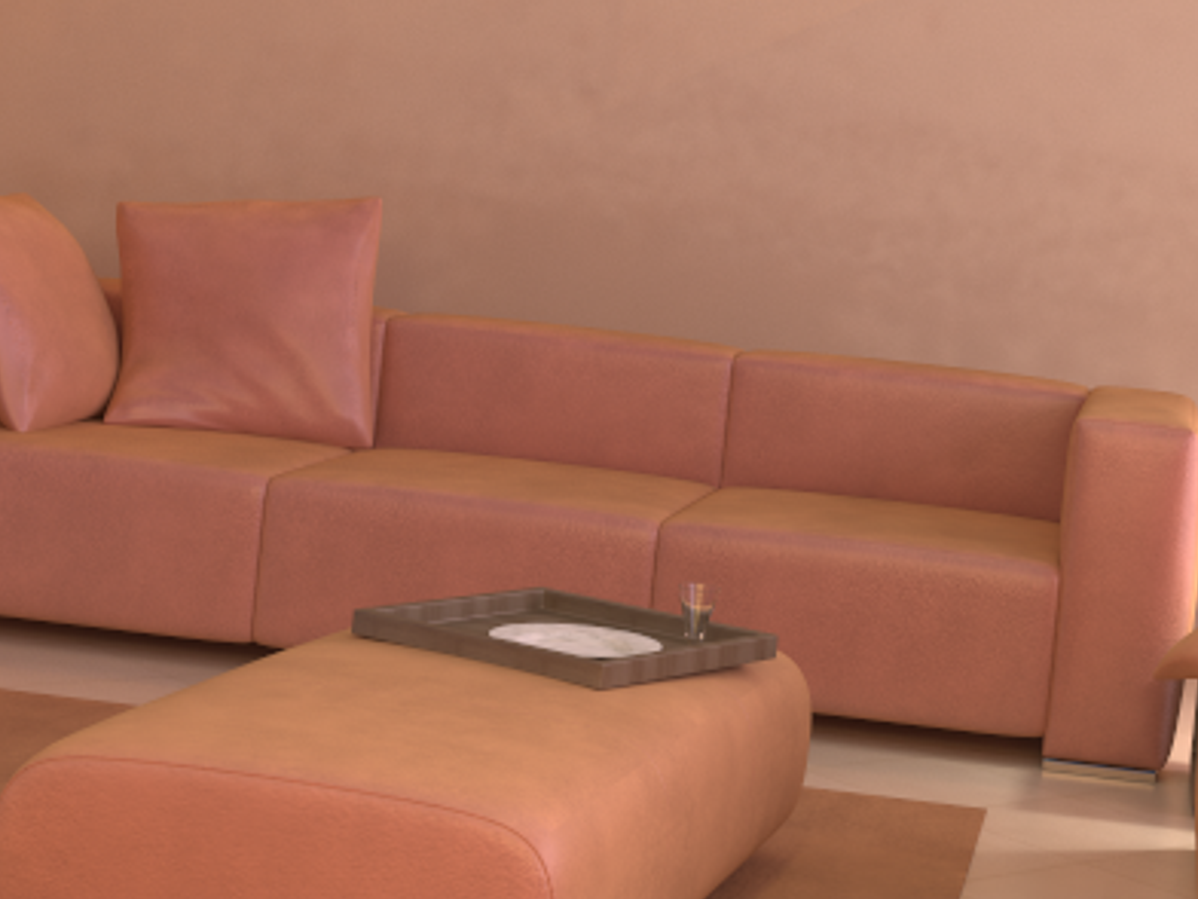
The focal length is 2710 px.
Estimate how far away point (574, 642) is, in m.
3.769
